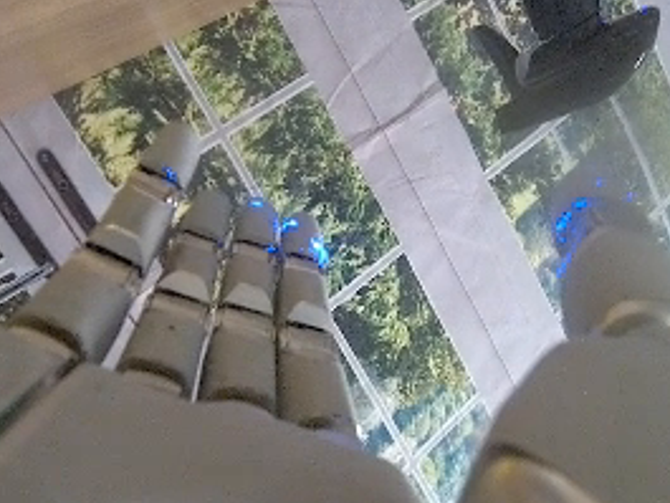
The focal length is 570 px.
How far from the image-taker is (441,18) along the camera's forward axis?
0.685m

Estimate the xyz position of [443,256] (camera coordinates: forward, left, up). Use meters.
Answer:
(0.666, -0.128, -0.006)

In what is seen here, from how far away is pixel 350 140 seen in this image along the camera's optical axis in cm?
62.2

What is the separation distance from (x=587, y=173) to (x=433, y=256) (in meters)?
0.275

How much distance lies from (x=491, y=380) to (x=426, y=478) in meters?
0.137

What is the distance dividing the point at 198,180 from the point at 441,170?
0.286m

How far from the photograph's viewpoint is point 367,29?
2.102ft

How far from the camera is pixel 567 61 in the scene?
0.271m

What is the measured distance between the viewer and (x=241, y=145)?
1.862ft

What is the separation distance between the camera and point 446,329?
0.663 meters

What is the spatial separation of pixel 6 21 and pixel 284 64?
0.311m

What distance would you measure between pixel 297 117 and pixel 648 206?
0.546 m

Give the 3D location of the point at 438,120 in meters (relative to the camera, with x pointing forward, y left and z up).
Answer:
(0.674, -0.122, 0.143)

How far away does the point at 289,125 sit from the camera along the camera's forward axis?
59.1 cm

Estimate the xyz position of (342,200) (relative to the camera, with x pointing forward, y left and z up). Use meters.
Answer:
(0.613, -0.008, 0.050)

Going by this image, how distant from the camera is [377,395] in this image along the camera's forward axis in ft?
2.044

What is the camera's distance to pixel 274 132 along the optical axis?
58.4 cm
